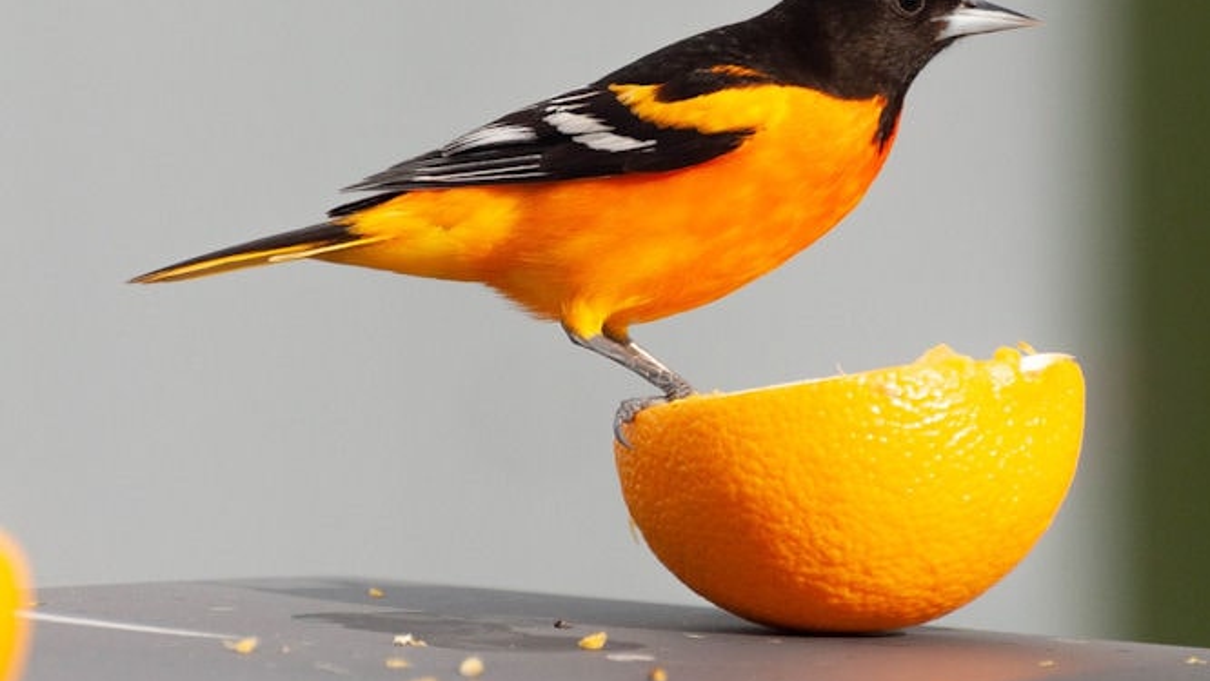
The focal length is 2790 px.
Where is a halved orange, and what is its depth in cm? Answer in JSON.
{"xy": [856, 485], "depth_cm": 48.2}
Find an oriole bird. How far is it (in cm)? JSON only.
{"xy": [656, 166], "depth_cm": 55.3}
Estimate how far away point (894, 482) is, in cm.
48.2
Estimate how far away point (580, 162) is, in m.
0.557
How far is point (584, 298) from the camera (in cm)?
55.9
